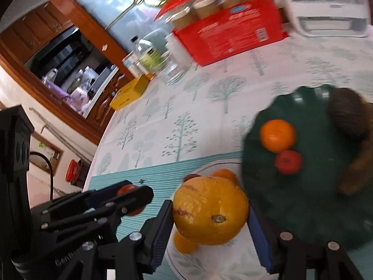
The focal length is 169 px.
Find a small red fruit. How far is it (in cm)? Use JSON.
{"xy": [288, 162], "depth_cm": 18.4}
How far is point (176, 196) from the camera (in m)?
0.111
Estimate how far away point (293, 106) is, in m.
0.230
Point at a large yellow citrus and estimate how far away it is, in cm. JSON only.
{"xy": [211, 213], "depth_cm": 9.6}
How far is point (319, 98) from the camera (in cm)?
21.1
